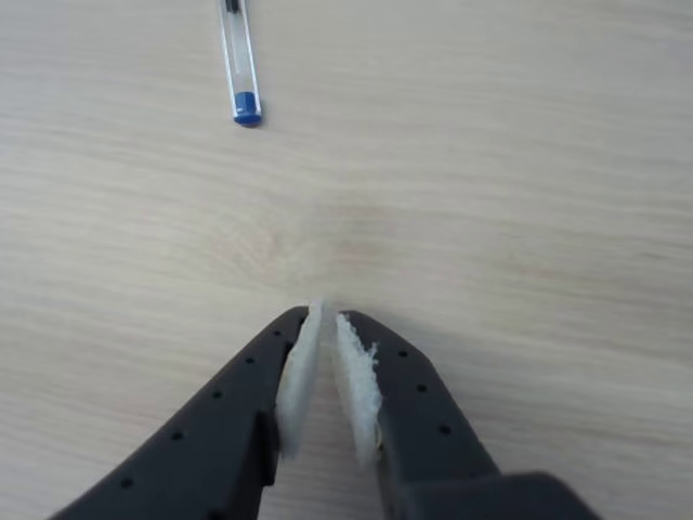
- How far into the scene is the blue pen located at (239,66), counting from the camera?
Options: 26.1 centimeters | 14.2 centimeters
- 14.2 centimeters
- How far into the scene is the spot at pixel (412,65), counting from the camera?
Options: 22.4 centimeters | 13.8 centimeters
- 13.8 centimeters
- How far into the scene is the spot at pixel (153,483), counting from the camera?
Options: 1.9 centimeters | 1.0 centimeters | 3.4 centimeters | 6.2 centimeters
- 6.2 centimeters
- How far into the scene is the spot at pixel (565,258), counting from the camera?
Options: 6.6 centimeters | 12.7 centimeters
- 12.7 centimeters
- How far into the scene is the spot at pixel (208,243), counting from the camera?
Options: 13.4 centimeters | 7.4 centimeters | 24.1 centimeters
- 13.4 centimeters
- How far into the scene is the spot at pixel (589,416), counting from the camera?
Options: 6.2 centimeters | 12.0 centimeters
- 12.0 centimeters
